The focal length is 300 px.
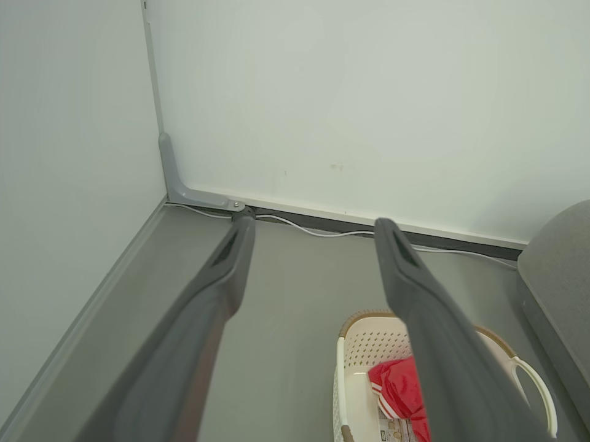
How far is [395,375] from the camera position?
45.2 cm

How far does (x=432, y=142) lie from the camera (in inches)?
24.40

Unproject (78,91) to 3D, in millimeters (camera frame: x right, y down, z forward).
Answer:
(-281, -168, 380)

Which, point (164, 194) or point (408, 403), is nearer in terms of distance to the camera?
point (408, 403)

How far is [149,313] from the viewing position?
545 millimetres

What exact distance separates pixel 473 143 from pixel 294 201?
0.418 metres

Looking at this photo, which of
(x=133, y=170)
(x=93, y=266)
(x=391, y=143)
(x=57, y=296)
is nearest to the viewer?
(x=57, y=296)

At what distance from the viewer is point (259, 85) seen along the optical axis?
57.4 centimetres

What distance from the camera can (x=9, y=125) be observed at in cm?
29.4

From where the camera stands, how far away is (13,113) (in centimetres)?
29.7

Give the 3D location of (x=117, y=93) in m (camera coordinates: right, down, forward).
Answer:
(-0.276, -0.199, 0.458)

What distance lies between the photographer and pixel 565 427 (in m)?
0.459

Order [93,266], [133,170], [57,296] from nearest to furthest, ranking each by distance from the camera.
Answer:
1. [57,296]
2. [93,266]
3. [133,170]

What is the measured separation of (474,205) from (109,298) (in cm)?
81.2

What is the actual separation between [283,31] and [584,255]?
0.644 meters

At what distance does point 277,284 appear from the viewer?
0.631 metres

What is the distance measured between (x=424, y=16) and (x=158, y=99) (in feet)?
1.676

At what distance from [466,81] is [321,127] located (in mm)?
286

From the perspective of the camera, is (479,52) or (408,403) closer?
(408,403)

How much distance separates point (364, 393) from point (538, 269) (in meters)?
0.418

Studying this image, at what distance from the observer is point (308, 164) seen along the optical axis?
678 mm

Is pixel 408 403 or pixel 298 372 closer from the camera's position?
pixel 408 403

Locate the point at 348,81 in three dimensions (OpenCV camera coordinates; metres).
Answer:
(0.102, -0.266, 0.559)
